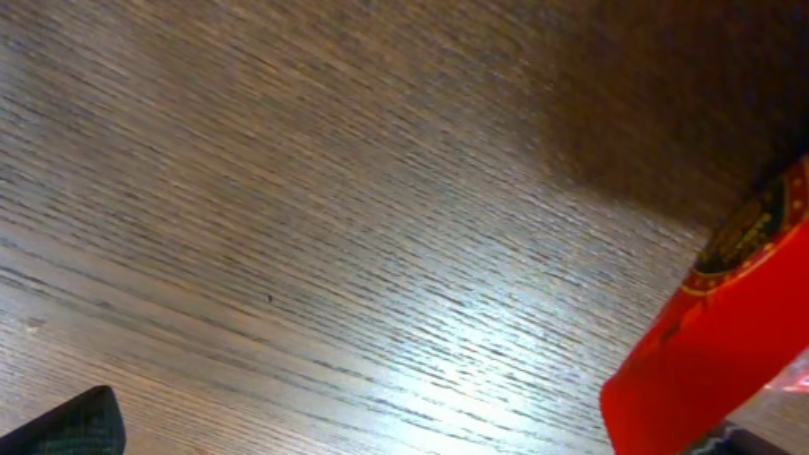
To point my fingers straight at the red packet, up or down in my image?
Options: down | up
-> up
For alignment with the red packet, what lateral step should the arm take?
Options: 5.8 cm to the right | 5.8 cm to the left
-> 5.8 cm to the right
